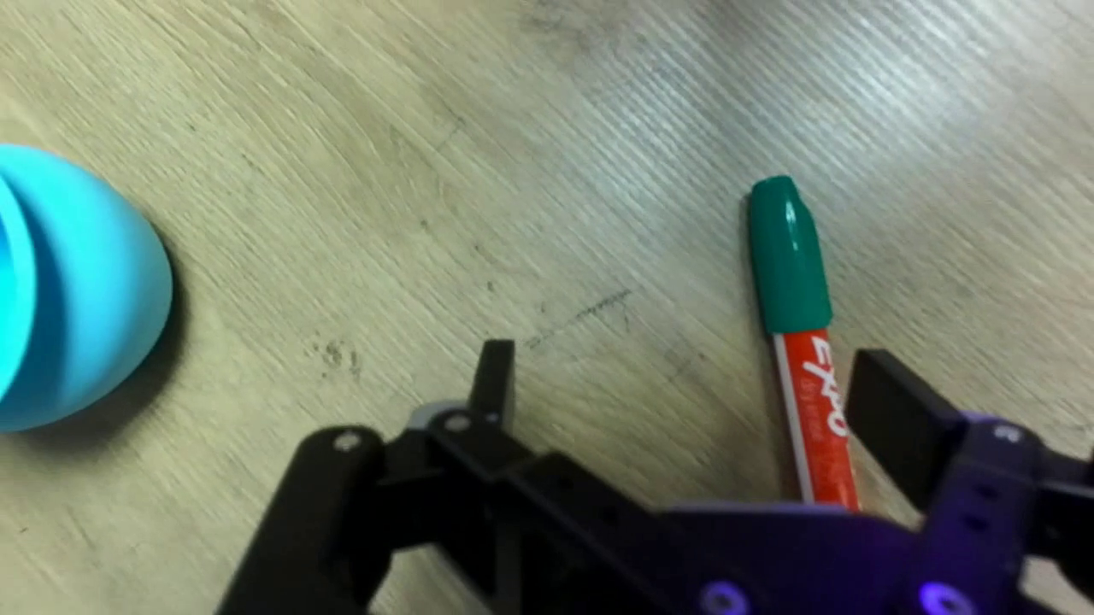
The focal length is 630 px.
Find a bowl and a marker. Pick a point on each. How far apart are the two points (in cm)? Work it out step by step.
Bowl: pixel (85, 267), depth ~ 19.4 cm
Marker: pixel (788, 267), depth ~ 19.9 cm
Gap in the image plane ~ 21.9 cm
Depth gap = 19.9 - 19.4 = 0.5 cm
Straight-line distance = sqrt(gap in the image plane**2 + depth gap**2) = sqrt(21.9**2 + 0.5**2) = 21.9 cm
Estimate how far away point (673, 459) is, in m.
0.219
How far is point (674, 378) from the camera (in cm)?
21.8
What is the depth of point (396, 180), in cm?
23.4
